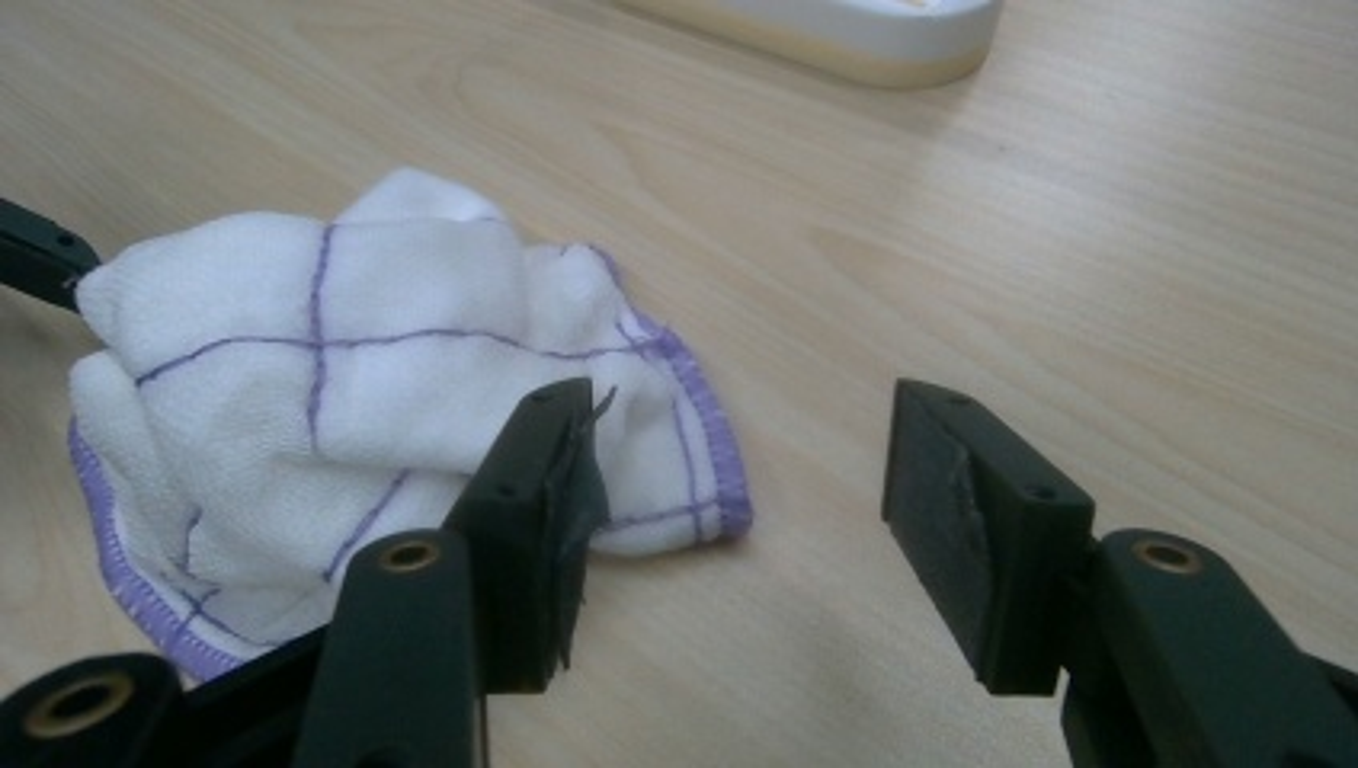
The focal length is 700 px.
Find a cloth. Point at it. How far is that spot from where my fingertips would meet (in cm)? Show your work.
Where the fingertips would meet: pixel (732, 424), depth ≈ 11.2 cm
Cloth: pixel (321, 360), depth ≈ 11.5 cm
Forward = object depth − fingertip depth = 11.5 − 11.2 = 0.3 cm
Right of the fingertips ≈ -6.8 cm
Down from the fingertips ≈ -1.0 cm
Distance = √(forward² + right² + down²) = √(0.3² + (-6.8)² + (-1.0)²) = 6.9 cm
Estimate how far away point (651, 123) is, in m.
0.23
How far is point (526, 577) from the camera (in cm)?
7.0
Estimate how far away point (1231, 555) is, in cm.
13.9
